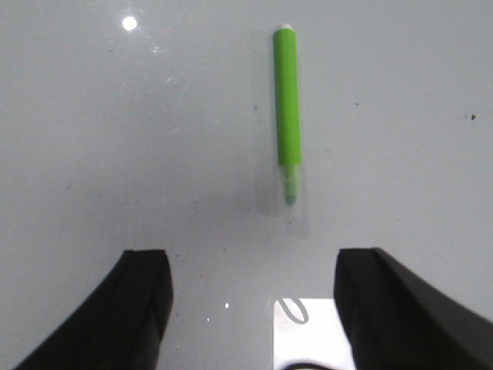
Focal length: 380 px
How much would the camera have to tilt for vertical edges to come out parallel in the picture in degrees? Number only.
83

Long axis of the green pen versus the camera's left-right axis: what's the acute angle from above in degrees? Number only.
89

